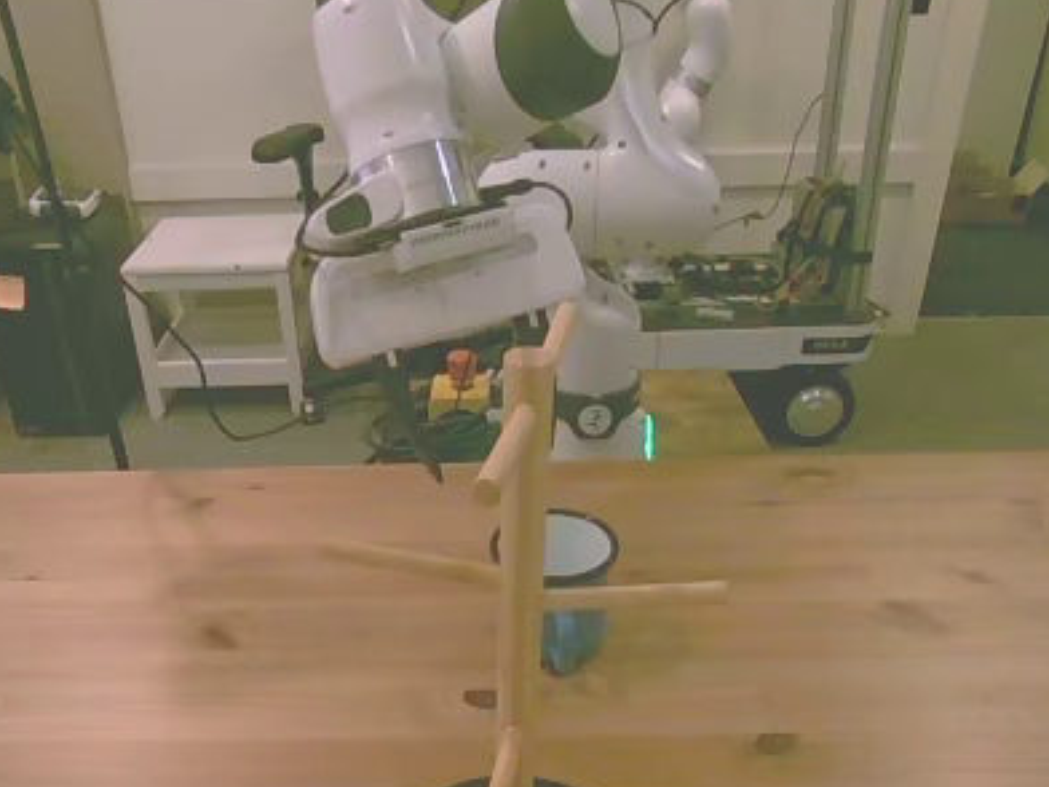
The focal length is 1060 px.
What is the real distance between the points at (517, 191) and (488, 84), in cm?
7.5
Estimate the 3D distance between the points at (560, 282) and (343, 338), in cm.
16.4
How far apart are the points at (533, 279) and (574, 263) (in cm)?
3.3
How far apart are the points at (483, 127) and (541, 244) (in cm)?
10.0
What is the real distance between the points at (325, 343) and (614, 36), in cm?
29.1
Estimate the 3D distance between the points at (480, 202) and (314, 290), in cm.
13.4
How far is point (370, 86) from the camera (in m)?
0.716
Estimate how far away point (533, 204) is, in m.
0.762
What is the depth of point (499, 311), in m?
0.761
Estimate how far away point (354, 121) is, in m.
0.732
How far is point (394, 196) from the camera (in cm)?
72.1
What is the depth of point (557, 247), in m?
0.766
